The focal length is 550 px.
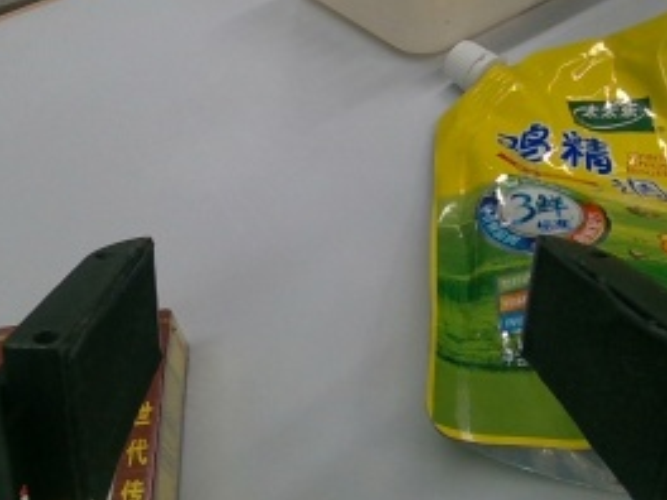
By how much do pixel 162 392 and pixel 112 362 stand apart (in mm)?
88

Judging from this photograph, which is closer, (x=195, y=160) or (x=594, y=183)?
(x=594, y=183)

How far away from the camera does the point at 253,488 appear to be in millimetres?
159

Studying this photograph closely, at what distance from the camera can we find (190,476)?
16.2 cm

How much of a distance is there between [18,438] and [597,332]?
81mm

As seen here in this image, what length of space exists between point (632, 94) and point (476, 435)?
181 mm

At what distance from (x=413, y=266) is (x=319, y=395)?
61 mm

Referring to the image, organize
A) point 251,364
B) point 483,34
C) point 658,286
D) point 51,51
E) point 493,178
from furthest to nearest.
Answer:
point 51,51 → point 483,34 → point 493,178 → point 251,364 → point 658,286

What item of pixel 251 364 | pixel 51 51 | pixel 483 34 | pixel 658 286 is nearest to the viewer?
pixel 658 286

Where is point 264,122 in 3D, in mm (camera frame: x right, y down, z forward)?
(-35, -63, 269)

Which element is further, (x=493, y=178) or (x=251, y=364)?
(x=493, y=178)

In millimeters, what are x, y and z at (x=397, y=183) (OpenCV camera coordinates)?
(27, -28, 236)

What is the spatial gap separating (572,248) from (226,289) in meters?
0.136

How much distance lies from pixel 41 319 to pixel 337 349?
0.127 metres

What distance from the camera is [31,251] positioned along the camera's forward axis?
0.223 metres

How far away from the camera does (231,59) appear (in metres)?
0.308

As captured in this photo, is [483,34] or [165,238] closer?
[165,238]

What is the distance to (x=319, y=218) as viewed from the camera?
0.225 m

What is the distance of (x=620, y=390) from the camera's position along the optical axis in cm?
8.2

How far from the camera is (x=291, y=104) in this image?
0.905ft

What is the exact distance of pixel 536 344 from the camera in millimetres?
101

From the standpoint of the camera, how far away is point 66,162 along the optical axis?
0.259 meters

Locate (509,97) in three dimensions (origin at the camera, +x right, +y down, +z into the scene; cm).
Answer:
(7.6, -6.7, 24.7)
